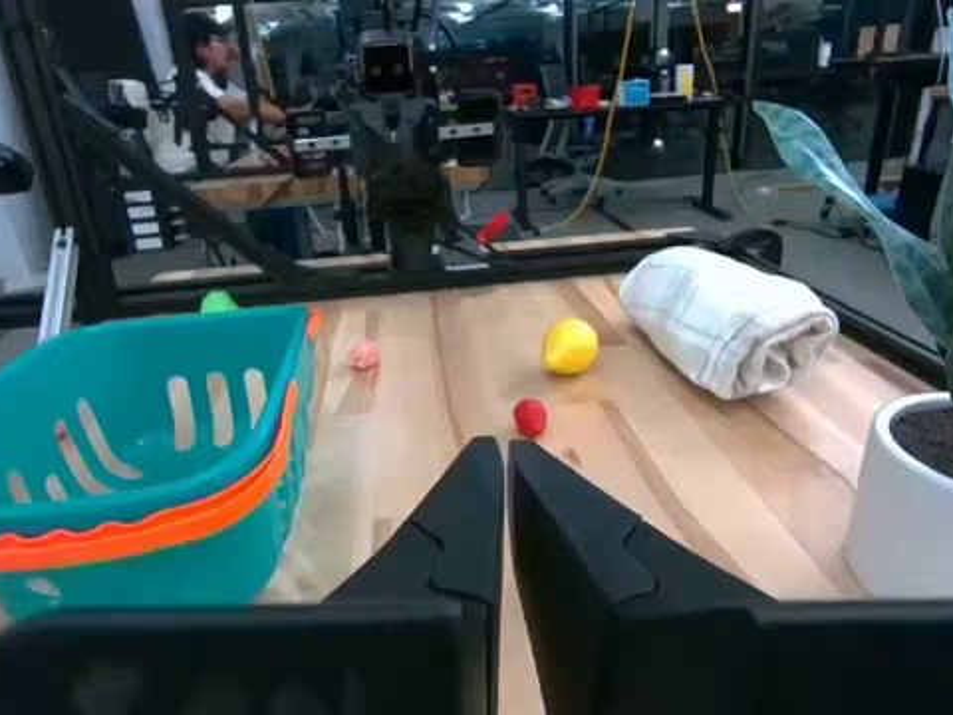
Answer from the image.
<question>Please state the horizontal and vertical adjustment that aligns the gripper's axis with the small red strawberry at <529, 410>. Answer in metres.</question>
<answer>It's 0.036 m right and 0.133 m down in the gripper's frame.</answer>
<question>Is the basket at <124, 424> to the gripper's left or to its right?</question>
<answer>Looks like left.</answer>
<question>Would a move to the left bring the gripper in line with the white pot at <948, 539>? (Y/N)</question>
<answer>N.</answer>
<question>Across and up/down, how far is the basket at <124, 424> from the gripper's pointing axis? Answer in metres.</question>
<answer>To line the gripper up with the basket at <124, 424> in its own frame, it should move 0.237 m left and 0.139 m down.</answer>
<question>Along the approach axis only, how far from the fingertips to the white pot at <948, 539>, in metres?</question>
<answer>0.119 m along the approach axis.</answer>
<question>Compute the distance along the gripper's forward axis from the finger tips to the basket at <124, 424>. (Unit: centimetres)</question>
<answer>About 29.4 cm.</answer>
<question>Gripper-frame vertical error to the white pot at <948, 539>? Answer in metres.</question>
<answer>The gripper's vertical error to the white pot at <948, 539>, expressed in its own frame, is 0.103 m down.</answer>
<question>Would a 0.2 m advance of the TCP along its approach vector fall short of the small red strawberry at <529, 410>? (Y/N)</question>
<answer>Y.</answer>
